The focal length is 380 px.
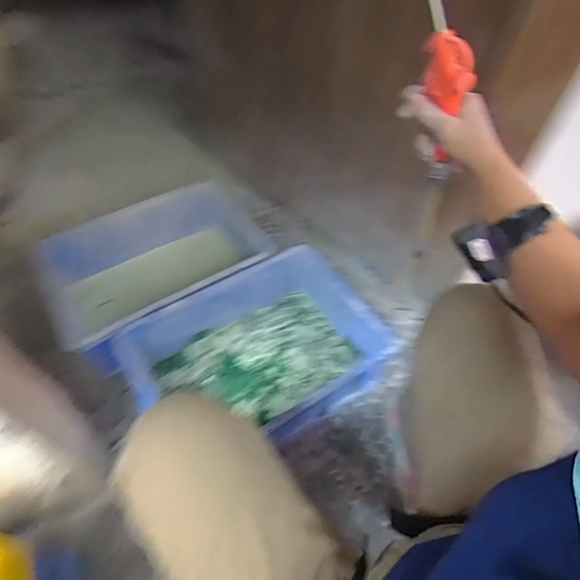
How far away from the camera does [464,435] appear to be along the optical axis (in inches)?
19.44

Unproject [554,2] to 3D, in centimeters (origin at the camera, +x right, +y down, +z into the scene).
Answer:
(33.1, -36.1, 47.8)

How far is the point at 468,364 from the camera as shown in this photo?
1.584ft

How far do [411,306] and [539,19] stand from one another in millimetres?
660

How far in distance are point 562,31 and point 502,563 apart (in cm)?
68.2

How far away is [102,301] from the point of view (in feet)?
3.46

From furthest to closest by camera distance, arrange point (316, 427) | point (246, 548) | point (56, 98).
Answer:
point (56, 98), point (316, 427), point (246, 548)

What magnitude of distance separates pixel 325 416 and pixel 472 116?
0.64 meters

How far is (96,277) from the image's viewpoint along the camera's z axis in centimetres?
103.6

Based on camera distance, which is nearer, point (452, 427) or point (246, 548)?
point (246, 548)

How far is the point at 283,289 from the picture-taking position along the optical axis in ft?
3.27

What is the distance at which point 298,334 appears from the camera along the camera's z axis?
958 millimetres

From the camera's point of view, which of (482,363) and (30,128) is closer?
(482,363)

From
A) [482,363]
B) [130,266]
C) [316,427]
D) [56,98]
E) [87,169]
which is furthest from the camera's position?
[87,169]

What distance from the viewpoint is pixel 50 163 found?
163.7cm

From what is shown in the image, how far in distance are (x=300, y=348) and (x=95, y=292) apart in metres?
0.59

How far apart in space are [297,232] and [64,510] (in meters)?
0.83

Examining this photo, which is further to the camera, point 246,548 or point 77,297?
point 77,297

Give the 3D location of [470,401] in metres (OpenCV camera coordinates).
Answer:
(0.232, 0.143, 0.488)

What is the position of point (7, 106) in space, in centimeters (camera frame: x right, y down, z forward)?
(-106.8, -69.2, 143.9)

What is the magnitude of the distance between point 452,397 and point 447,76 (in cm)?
38.7

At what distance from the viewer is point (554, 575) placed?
0.19 meters

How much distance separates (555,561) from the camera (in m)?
0.20
